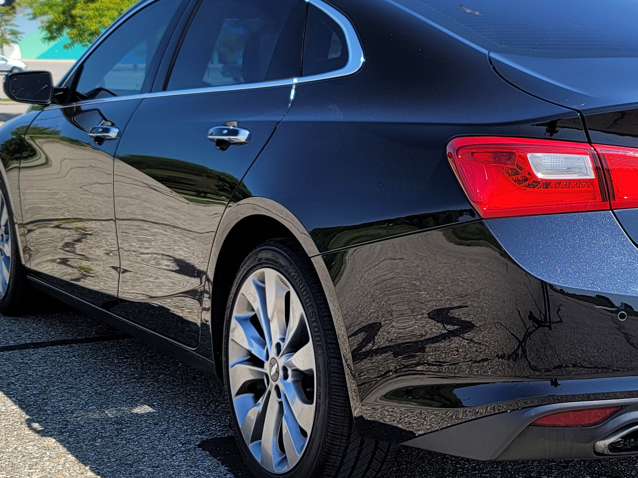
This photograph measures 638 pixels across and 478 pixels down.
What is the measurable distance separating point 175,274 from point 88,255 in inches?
33.6

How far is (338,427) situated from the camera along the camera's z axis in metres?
3.04

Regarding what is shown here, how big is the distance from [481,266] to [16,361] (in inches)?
116

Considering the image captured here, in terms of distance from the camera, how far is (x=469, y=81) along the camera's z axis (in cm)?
283

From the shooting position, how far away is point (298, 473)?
10.6 ft

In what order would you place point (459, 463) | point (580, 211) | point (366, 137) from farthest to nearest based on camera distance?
point (459, 463) > point (366, 137) > point (580, 211)

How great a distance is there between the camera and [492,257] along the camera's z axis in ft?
8.37

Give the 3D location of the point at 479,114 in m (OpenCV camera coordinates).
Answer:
(0.37, -0.29, 2.69)

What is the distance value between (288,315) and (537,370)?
0.91 metres

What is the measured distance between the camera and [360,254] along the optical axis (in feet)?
9.45

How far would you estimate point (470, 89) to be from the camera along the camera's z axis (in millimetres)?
2802

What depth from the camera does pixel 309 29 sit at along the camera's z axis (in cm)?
356

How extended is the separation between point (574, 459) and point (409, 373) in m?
0.43

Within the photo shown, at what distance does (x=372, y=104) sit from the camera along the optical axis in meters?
3.03

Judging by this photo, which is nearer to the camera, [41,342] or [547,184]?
[547,184]

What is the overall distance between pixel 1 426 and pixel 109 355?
98 centimetres

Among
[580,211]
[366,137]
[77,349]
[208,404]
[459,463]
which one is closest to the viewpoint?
[580,211]

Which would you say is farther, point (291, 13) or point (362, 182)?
point (291, 13)

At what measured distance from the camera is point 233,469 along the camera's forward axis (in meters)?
3.66

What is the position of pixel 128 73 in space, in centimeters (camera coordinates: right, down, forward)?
(-71, -63, 458)

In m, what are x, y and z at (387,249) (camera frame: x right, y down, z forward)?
(0.16, 0.02, 2.80)

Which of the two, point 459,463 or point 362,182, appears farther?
point 459,463

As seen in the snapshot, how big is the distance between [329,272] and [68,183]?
2082 millimetres
